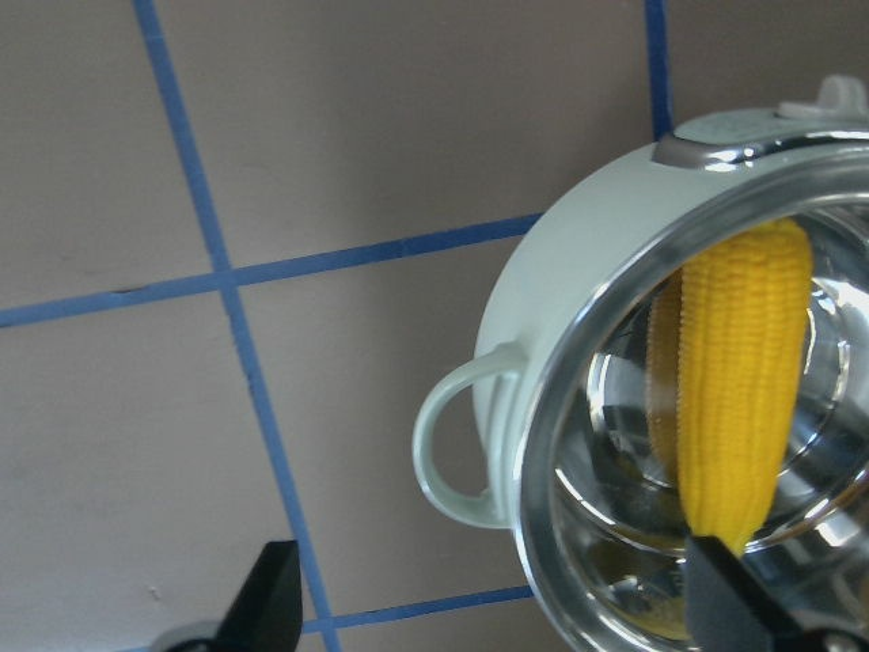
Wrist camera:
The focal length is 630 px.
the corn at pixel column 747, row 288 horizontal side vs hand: right
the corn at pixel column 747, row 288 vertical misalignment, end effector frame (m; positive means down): -0.064
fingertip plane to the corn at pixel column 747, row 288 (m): 0.095
